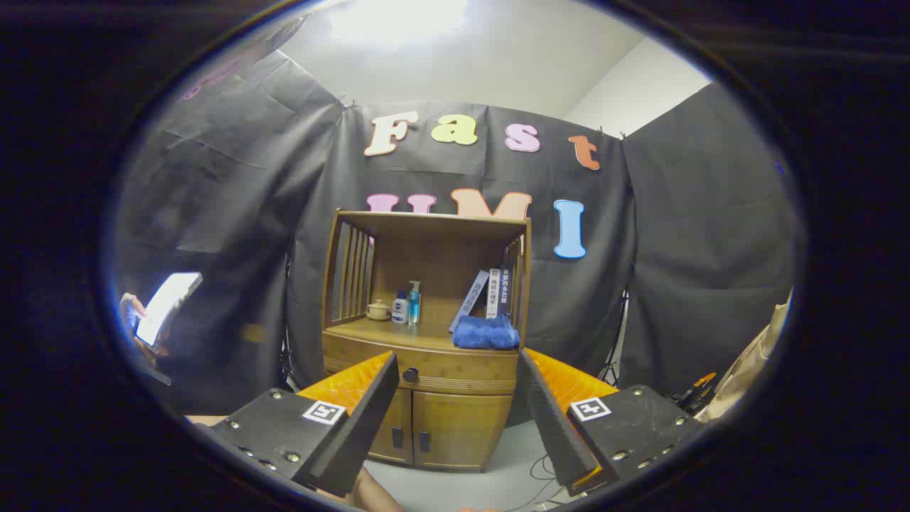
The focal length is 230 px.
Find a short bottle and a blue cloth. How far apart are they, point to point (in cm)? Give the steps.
Short bottle: at (399, 306), depth: about 83.8 cm
Blue cloth: at (481, 333), depth: about 56.9 cm
Offset across the image: about 28.2 cm
Depth offset = 83.8 - 56.9 = 26.9 cm
Straight-line distance = sqrt(offset across the image^2 + depth offset^2) = sqrt(28.2^2 + 26.9^2) = 39.0 cm
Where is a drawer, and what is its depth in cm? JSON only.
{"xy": [472, 374], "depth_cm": 53.4}
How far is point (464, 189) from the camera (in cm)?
98.4
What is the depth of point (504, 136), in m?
1.027
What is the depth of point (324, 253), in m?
0.894
